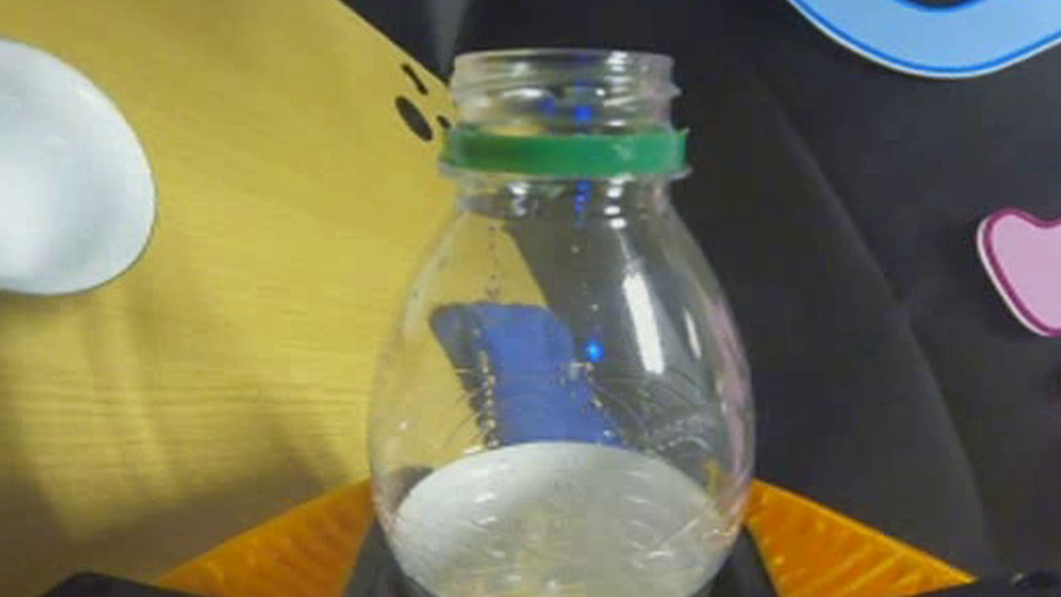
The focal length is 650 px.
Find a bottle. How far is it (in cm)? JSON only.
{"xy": [559, 390], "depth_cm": 9.1}
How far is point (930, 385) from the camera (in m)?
0.429
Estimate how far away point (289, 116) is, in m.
0.296
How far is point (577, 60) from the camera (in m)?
0.088
